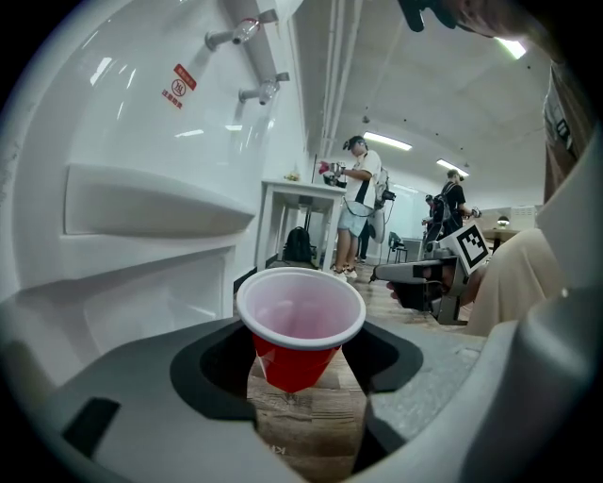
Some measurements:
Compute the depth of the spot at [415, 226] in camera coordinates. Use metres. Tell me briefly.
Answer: Approximately 3.91 metres.
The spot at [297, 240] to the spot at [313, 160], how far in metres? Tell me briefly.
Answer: Somewhere around 3.07 metres.
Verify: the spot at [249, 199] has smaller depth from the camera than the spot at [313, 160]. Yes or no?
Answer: yes
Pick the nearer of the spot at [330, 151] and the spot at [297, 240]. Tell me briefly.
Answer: Should be the spot at [297, 240].
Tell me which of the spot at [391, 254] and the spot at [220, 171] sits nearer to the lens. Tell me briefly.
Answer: The spot at [220, 171] is nearer.
